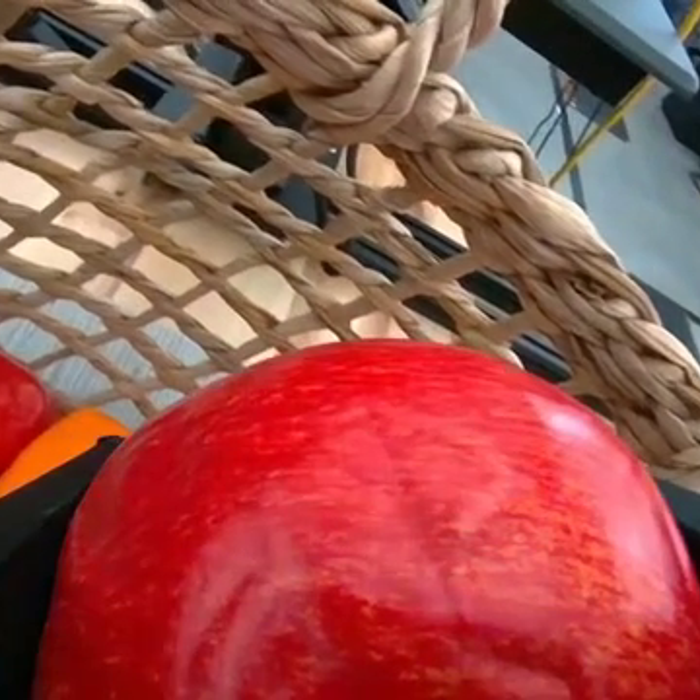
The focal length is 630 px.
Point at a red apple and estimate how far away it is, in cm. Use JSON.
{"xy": [376, 531], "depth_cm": 6.0}
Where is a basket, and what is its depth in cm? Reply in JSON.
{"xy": [57, 187], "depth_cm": 19.2}
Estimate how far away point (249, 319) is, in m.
0.223
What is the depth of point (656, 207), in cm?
329.9
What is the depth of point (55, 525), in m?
0.077
